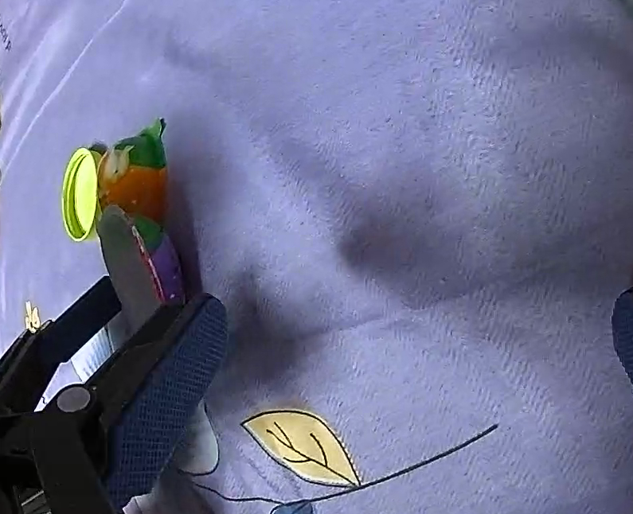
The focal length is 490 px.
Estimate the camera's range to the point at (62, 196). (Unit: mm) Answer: 297
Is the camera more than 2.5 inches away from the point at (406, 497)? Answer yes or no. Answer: Yes.
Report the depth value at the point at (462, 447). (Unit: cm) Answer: 13.8
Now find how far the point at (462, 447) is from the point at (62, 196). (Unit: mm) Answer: 281
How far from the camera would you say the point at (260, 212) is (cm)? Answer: 18.4
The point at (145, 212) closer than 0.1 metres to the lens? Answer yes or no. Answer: No.
